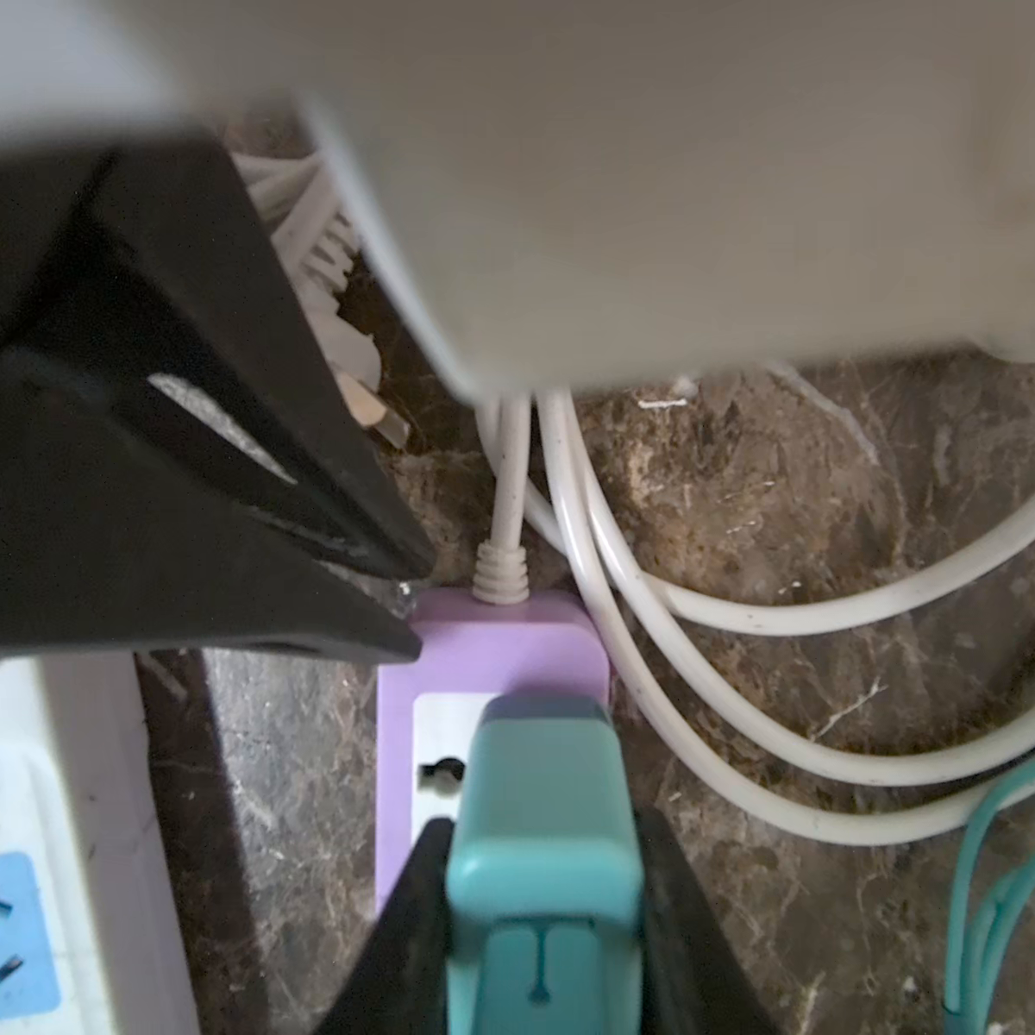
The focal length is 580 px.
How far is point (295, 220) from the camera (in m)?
0.12
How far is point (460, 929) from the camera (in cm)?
7.3
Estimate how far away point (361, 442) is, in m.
0.09
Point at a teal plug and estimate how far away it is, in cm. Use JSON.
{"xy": [542, 856], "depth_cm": 7.3}
